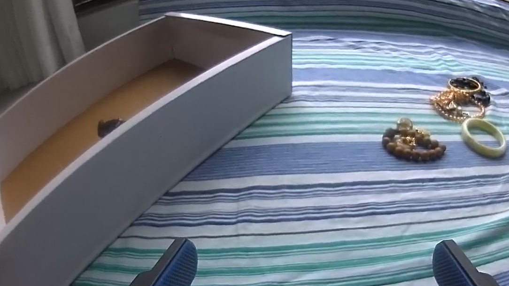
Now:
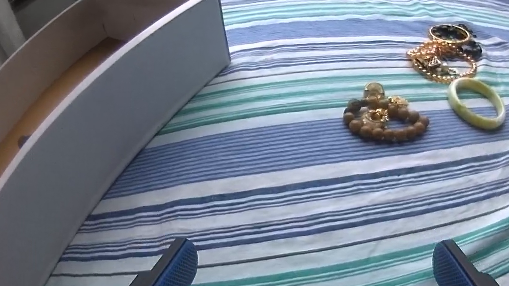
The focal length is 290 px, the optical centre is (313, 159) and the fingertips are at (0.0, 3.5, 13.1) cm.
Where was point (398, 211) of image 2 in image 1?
[422, 206]
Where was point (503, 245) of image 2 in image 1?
[502, 237]
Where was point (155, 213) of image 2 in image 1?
[233, 194]
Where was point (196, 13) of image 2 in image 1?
[274, 50]
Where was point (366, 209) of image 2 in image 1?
[399, 203]
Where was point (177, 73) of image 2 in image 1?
[252, 95]
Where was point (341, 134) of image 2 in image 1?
[381, 152]
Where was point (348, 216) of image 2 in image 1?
[386, 206]
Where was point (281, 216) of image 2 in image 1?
[337, 203]
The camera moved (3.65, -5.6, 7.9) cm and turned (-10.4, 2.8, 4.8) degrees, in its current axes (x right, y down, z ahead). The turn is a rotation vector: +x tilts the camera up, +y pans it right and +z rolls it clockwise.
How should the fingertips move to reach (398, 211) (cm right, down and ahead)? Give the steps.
Same point in image 1: (422, 206)
Lens distortion: small
With the camera's turn undone = (422, 206) rotated by (10.4, -2.8, -4.8) degrees = (406, 144)
Parallax in y = 144 - 211 = -67 px
Pixels from centre = 144 - 159 = -15 px
Depth = (focal length × move down - pixels from centre × move ahead) / parallax = (290 × (-5.6) - (-15) × 7.9) / (-67) = (-1624 - (-118.5)) / (-67) = -1505.5 / (-67) = 22.5 cm
Right of the camera ≈ 6.8 cm
Down from the camera ≈ 4.2 cm
From the fingertips = (right, down, depth) - fingertips = (6.8, 4.2, 22.5) - (0.0, 3.5, 13.1) = (6.8, 0.7, 9.4) cm
Would the fingertips close on that exact spot? no
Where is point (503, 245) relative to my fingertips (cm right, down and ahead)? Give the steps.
Same point in image 1: (502, 237)
Lens distortion: significant, but it mostly cancels in the depth
With the camera's turn undone = (502, 237) rotated by (10.4, -2.8, -4.8) degrees = (481, 167)
Parallax in y = 167 - 245 = -78 px
Pixels from centre = 167 - 159 = 8 px
Depth = (focal length × move down - pixels from centre × move ahead) / parallax = (290 × (-5.6) - 8 × 7.9) / (-78) = (-1624 - 63.2) / (-78) = -1687.2 / (-78) = 21.6 cm
Right of the camera ≈ 17.4 cm
Down from the camera ≈ 7.8 cm
From the fingertips = (right, down, depth) - fingertips = (17.4, 7.8, 21.6) - (0.0, 3.5, 13.1) = (17.4, 4.3, 8.5) cm
Would the fingertips close on that exact spot? no
